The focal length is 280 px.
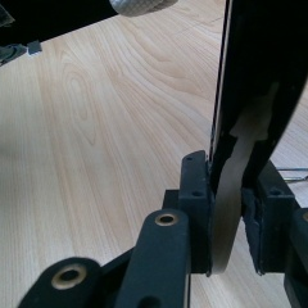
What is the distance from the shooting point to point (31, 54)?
50.0 cm

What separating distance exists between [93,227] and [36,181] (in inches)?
3.59

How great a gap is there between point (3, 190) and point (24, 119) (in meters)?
0.109

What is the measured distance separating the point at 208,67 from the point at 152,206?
20.4 cm

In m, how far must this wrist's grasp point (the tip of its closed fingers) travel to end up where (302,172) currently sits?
0.143

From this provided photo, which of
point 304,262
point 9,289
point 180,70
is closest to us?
point 304,262

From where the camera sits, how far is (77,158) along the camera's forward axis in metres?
0.302

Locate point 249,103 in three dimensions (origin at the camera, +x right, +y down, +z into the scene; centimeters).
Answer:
(1.9, -1.0, 5.5)

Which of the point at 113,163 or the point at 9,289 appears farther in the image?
the point at 113,163

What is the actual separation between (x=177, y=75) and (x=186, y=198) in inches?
11.95

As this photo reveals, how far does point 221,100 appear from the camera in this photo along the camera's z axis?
2.31 inches

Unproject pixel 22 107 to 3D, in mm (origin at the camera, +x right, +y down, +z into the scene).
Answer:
(-169, -62, 397)

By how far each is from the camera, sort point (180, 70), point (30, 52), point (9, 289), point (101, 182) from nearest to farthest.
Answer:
1. point (9, 289)
2. point (101, 182)
3. point (180, 70)
4. point (30, 52)

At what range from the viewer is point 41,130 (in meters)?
0.351

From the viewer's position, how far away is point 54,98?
15.44 inches

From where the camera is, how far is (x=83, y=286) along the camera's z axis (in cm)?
5.5

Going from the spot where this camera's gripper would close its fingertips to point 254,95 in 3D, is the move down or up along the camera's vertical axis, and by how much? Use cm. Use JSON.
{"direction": "up", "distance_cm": 1.8}

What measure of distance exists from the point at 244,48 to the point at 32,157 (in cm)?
31.1

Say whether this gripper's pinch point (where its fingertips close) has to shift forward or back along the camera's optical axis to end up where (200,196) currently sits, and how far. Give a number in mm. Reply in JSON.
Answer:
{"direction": "back", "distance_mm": 35}

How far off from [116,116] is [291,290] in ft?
0.942

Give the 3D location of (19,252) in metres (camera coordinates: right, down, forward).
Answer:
(-0.107, 0.079, 0.245)

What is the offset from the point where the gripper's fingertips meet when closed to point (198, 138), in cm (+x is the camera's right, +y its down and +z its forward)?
(1.7, -2.1, 16.4)

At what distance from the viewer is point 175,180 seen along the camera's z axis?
0.813ft

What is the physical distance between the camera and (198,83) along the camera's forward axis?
0.333 m

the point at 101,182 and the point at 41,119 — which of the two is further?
the point at 41,119

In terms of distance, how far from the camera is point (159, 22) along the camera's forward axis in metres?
0.472

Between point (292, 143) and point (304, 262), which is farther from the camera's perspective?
point (292, 143)
